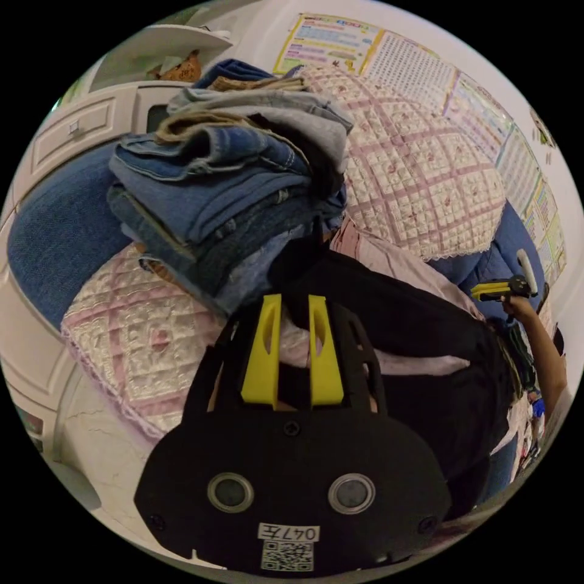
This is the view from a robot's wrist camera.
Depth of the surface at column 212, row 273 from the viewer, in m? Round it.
Roughly 0.22m.

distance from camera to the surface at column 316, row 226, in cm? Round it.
Roughly 43cm.

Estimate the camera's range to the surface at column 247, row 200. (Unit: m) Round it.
Roughly 0.19m.

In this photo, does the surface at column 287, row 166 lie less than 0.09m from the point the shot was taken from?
No.

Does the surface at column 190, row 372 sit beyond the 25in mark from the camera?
No.

